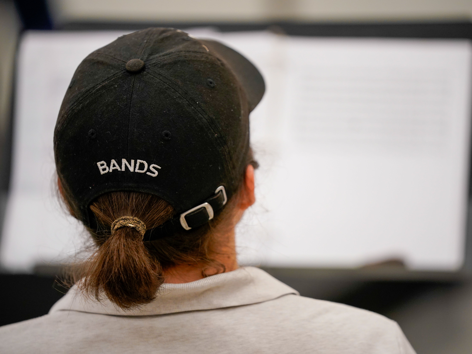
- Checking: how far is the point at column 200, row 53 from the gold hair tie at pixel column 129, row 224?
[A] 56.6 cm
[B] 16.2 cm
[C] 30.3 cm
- [B] 16.2 cm
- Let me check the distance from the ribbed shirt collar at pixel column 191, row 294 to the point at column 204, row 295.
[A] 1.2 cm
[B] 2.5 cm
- [A] 1.2 cm
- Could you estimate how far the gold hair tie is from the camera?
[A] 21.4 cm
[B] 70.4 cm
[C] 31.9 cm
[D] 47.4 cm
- [D] 47.4 cm
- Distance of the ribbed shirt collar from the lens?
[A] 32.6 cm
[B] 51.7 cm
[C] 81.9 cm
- [B] 51.7 cm
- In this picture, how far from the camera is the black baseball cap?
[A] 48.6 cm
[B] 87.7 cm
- [A] 48.6 cm
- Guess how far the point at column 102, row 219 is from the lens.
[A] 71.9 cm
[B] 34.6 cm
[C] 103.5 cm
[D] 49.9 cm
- [D] 49.9 cm
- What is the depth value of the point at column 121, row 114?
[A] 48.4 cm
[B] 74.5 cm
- [A] 48.4 cm
